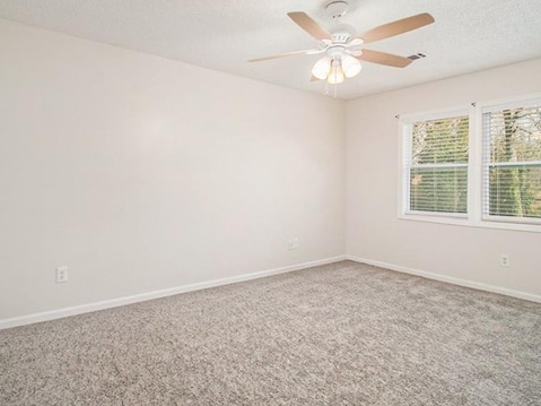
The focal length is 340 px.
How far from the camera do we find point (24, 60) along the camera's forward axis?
102 inches

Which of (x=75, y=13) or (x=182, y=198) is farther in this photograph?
(x=182, y=198)

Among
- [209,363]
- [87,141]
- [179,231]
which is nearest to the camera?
[209,363]

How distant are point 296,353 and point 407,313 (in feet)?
4.38

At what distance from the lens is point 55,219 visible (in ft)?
9.15

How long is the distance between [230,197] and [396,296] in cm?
208

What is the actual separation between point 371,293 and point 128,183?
276 cm

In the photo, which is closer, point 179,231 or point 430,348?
point 430,348

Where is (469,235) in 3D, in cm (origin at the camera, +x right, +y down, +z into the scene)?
(229, 38, 416)

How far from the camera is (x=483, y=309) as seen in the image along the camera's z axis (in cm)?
341

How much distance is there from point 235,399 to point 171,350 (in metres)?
0.72

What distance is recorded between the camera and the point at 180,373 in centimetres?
207

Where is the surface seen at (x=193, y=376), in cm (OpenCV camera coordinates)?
(-47, 104, 206)

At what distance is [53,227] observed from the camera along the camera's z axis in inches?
109

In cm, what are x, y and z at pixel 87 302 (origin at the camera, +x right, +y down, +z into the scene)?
(-166, 90, 298)

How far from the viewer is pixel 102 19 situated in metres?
2.56

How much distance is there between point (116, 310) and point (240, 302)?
3.77ft

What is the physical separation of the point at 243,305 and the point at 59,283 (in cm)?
165

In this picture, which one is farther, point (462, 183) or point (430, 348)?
point (462, 183)

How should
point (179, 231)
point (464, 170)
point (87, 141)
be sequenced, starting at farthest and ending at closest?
point (464, 170), point (179, 231), point (87, 141)

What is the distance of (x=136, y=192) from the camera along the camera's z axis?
3.23 m

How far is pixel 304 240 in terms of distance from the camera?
4.84 meters

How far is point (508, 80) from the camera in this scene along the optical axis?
3809 mm
